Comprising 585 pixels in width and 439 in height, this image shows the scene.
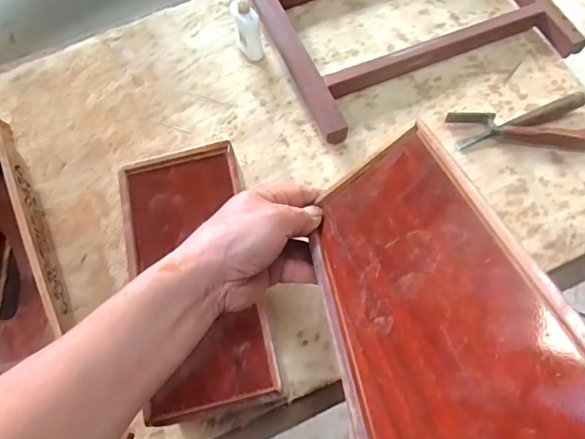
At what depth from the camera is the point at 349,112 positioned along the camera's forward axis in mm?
627

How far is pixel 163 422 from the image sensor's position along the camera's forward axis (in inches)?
15.90

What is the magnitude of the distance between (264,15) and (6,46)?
4.313ft

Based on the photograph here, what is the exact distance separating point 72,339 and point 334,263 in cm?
17.9

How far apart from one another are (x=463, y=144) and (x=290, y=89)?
243mm

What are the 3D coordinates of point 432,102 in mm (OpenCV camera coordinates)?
(191, -159, 631)

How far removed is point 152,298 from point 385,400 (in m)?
0.157

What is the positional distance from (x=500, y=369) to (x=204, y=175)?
35.7 centimetres

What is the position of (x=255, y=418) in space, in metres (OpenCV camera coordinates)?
(-0.039, 0.212, 0.496)

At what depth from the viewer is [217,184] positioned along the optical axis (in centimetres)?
48.4

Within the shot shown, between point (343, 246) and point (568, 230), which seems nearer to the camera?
point (343, 246)

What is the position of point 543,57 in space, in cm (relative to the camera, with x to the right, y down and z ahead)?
(35.1, -22.7, 64.8)

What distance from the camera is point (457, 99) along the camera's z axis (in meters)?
0.630

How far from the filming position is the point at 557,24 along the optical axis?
0.636 m

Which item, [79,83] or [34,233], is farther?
[79,83]

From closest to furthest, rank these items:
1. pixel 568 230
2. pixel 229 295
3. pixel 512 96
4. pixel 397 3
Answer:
1. pixel 229 295
2. pixel 568 230
3. pixel 512 96
4. pixel 397 3

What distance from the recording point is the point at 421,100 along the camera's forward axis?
2.074ft

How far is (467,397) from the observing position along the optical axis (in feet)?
0.719

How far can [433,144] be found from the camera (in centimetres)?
33.1

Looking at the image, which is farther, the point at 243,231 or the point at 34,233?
the point at 34,233

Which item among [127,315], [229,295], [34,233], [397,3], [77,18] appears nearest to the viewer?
[127,315]

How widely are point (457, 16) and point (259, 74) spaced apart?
308mm

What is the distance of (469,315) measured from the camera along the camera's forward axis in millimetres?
241
